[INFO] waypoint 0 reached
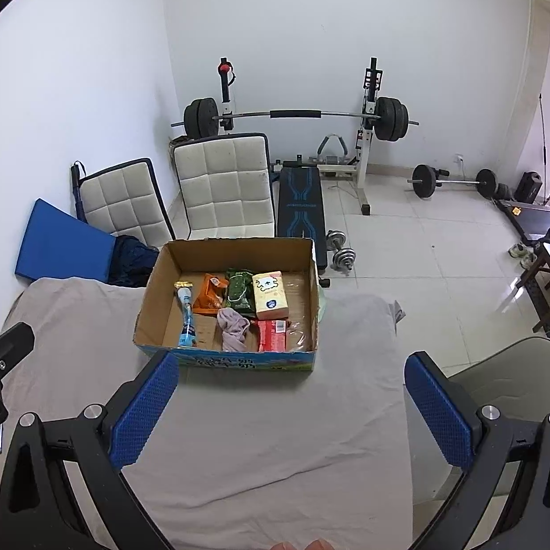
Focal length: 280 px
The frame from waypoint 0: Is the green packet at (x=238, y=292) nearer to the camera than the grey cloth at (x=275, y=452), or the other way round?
The grey cloth
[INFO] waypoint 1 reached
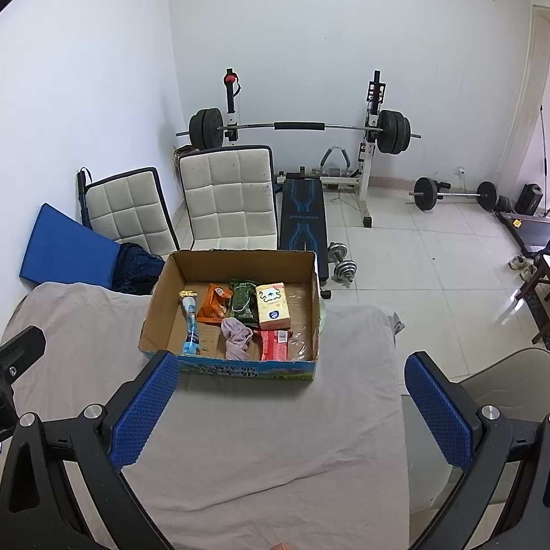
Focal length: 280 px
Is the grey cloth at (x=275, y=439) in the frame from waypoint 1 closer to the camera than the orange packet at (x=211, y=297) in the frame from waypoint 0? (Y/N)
Y
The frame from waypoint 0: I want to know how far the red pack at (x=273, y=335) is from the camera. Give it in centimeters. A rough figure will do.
51 cm
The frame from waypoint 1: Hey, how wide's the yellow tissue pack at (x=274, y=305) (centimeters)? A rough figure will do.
6 cm
